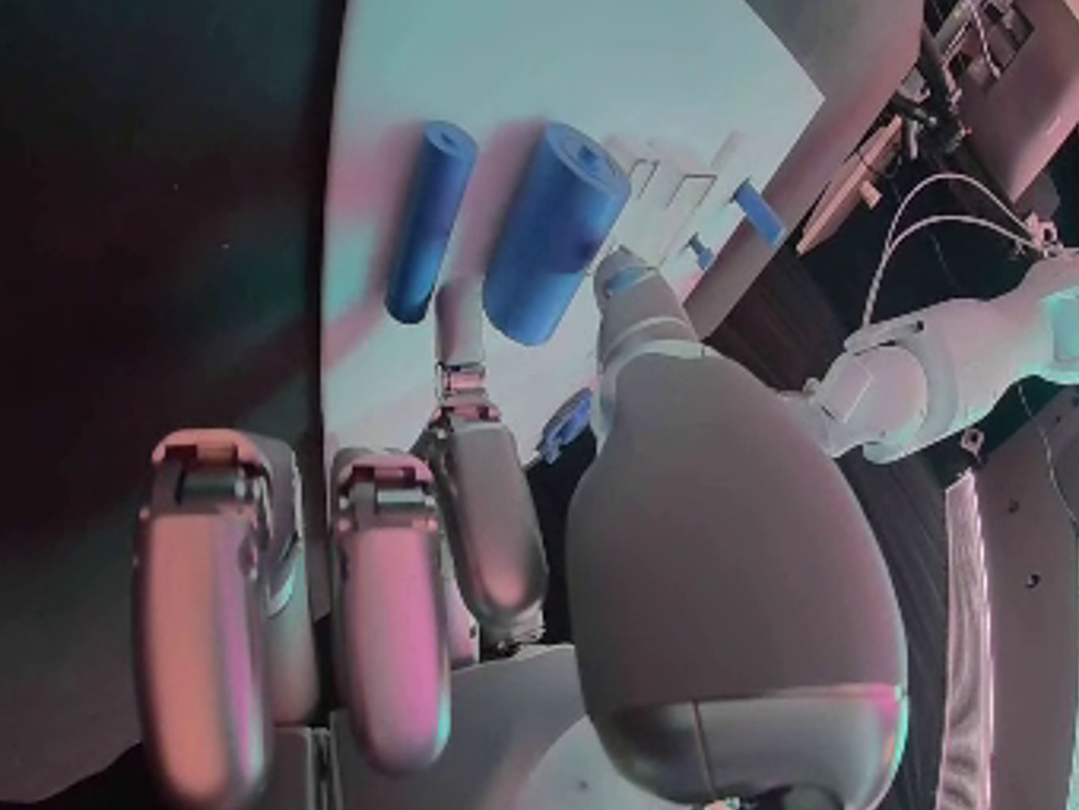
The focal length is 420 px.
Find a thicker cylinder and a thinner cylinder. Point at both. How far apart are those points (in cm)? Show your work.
Thicker cylinder: at (556, 233), depth ≈ 12.7 cm
Thinner cylinder: at (433, 217), depth ≈ 10.0 cm
Offset across the image ≈ 3.2 cm
Depth offset = 12.7 − 10.0 = 2.7 cm
Total distance = √(offset across the image² + depth offset²) = √(3.2² + 2.7²) = 4.2 cm
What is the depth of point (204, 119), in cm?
6.0
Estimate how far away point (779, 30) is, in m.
0.168
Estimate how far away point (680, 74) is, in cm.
14.8
